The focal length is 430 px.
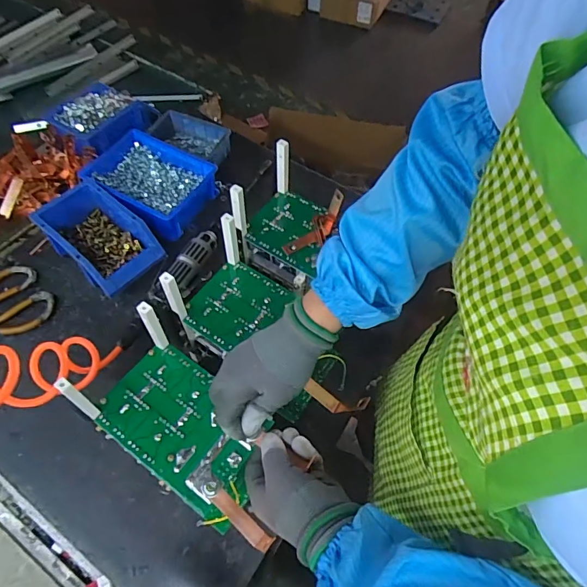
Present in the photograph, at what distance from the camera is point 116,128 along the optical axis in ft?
2.59

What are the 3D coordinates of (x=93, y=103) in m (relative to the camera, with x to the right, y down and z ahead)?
(-0.371, -0.353, 0.805)

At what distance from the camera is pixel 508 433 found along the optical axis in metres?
0.21

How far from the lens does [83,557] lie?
508 mm

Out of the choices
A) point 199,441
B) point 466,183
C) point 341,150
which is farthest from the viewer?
point 341,150

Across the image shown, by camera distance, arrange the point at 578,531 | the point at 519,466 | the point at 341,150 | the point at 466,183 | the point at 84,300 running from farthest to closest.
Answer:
1. the point at 341,150
2. the point at 84,300
3. the point at 466,183
4. the point at 519,466
5. the point at 578,531

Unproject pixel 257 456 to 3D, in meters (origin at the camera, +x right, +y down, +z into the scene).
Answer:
(-0.037, 0.168, 0.446)

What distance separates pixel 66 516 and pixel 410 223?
1.724 ft

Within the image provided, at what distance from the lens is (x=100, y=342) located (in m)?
0.65

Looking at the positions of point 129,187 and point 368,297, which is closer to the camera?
point 368,297

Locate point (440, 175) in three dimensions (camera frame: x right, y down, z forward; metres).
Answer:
(0.118, -0.095, 0.348)

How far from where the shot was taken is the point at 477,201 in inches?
10.02

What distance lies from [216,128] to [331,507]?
2.309ft

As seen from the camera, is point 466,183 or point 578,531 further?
point 466,183

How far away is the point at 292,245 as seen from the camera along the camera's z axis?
0.58m

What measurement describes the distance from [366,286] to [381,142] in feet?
4.22

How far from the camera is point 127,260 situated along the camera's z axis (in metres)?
0.69

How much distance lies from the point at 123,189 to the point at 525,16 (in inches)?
26.17

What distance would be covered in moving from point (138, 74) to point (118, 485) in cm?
84.5

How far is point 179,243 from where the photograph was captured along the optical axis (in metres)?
0.74

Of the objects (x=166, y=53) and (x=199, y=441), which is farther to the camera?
(x=166, y=53)

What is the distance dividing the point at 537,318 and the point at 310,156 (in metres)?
1.43

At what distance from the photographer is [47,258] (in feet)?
2.34
